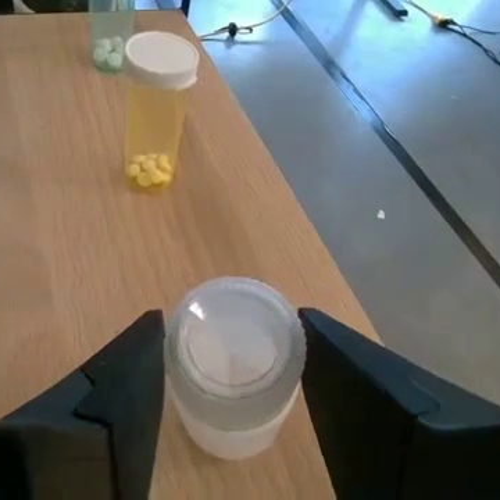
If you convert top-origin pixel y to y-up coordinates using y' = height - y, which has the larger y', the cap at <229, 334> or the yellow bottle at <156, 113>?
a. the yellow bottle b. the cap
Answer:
a. the yellow bottle
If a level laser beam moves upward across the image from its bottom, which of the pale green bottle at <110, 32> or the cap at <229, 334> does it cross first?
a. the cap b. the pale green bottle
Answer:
a. the cap
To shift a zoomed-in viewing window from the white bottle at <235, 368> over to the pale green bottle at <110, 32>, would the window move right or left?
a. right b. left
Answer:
b. left
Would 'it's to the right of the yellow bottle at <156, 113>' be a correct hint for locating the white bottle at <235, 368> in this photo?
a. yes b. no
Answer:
a. yes
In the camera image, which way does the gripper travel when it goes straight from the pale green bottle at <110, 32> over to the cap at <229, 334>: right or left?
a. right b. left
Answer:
a. right
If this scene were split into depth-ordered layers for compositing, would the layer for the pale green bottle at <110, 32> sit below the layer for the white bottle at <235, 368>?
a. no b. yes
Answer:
b. yes
